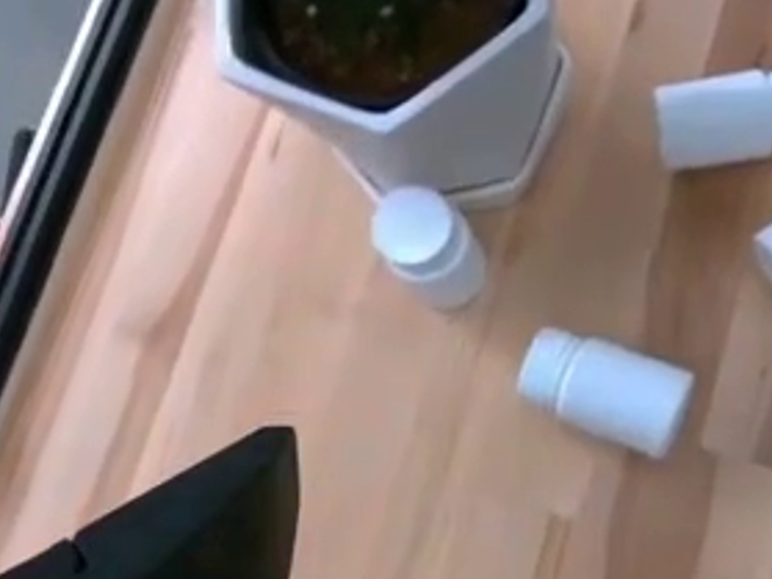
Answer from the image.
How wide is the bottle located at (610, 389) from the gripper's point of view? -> 3.8cm
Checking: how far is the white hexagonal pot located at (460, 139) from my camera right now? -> 37.1cm
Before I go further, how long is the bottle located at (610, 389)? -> 7.1cm
